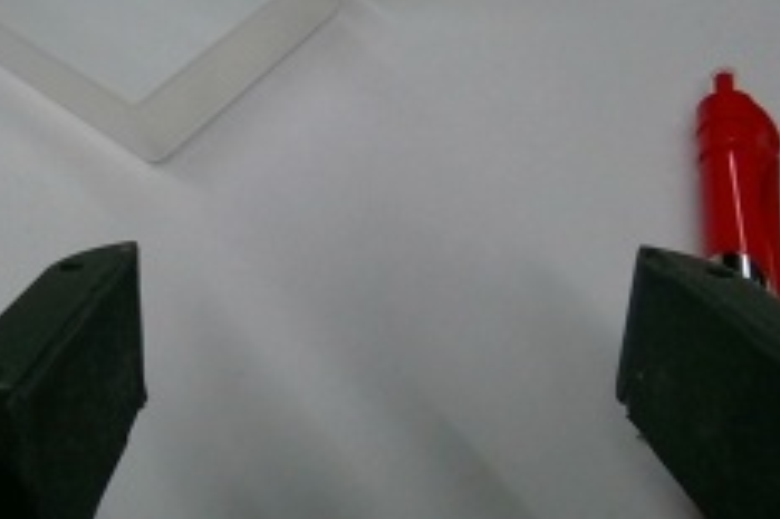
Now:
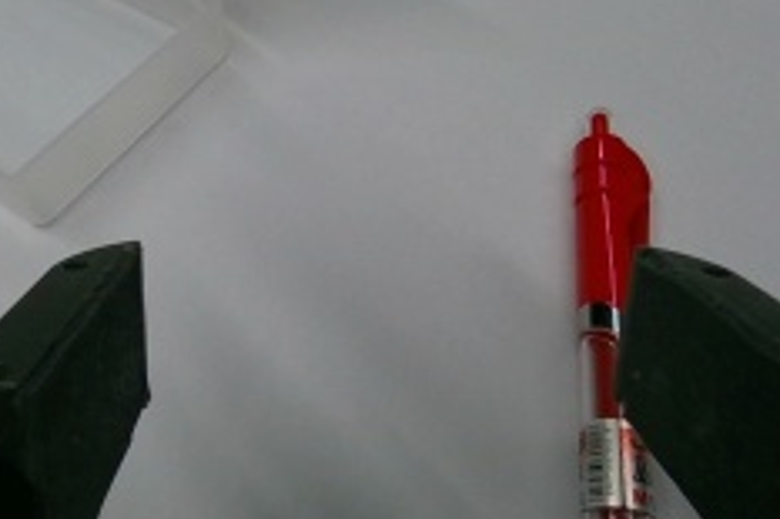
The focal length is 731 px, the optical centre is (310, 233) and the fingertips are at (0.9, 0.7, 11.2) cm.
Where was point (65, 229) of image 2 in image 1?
[178, 167]
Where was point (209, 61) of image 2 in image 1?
[319, 16]
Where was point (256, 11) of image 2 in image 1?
out of view
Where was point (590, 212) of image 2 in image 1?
[716, 168]
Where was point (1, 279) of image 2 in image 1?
[111, 210]
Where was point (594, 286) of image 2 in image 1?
[723, 237]
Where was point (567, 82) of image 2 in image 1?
[687, 44]
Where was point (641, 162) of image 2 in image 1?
[770, 120]
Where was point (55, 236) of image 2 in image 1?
[168, 173]
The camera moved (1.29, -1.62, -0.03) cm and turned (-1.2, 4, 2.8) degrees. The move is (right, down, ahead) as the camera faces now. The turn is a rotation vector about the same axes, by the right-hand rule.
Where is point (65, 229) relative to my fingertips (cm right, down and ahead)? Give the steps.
Match in image 1: (178, 167)
Lens distortion: small
Without the rotation = (178, 167) rotated by (1.2, -4, -2.8) degrees = (121, 158)
Shift in y = 158 - 229 = -71 px
Pixels from centre = 158 - 233 = -75 px
Depth = (focal length * move down - pixels from centre * move ahead) / shift = (731 * (-1.62) - (-75) * (-0.03)) / (-71) = (-1184.22 - 2.25) / (-71) = -1186.47 / (-71) = 16.7 cm
Right of the camera = (x - centre x) * depth / focal length = (65 - 310) * 16.7 / 731 = -5.6 cm
Down from the camera = (y - centre y) * depth / focal length = (229 - 233) * 16.7 / 731 = -0.1 cm
Offset = (right, down, depth) - fingertips = (-5.6, -0.1, 16.7) - (0.9, 0.7, 11.2) = (-6.5, -0.8, 5.5) cm
Between the fingers? no
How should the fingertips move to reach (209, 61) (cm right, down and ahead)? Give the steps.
Match in image 1: (319, 16)
Lens distortion: small
Without the rotation = (319, 16) rotated by (1.2, -4, -2.8) degrees = (257, 0)
Shift in y = 0 - 61 = -61 px
Pixels from centre = 0 - 233 = -233 px
Depth = (focal length * move down - pixels from centre * move ahead) / shift = (731 * (-1.62) - (-233) * (-0.03)) / (-61) = (-1184.22 - 6.99) / (-61) = -1191.21 / (-61) = 19.5 cm
Right of the camera = (x - centre x) * depth / focal length = (209 - 310) * 19.5 / 731 = -2.7 cm
Down from the camera = (y - centre y) * depth / focal length = (61 - 233) * 19.5 / 731 = -4.6 cm
Offset = (right, down, depth) - fingertips = (-2.7, -4.6, 19.5) - (0.9, 0.7, 11.2) = (-3.6, -5.3, 8.3) cm
Between the fingers? no
